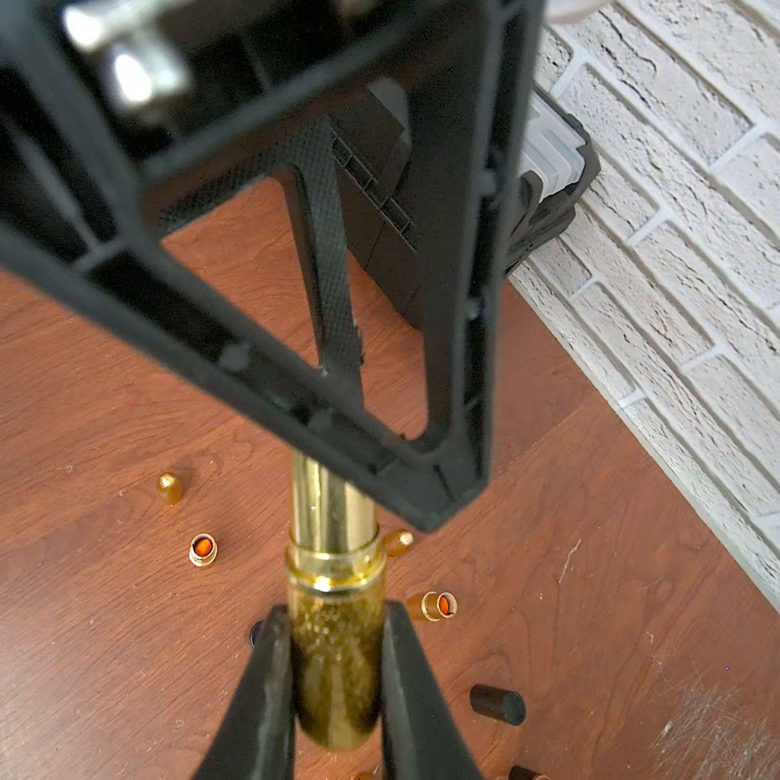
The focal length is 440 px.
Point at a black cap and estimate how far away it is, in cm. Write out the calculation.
Position in the image: (497, 702)
Edge pixels: (470, 693), (525, 712)
Size in pixels = √((525 - 470)² + (712 - 693)²) = 58 px
True size ≈ 4.6 cm
Distance = focal length · true size / size in pixels = 440 · 4.6 / 58 = 34.9 cm
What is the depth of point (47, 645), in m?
0.306
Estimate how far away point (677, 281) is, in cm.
45.8
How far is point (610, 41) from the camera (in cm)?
42.8
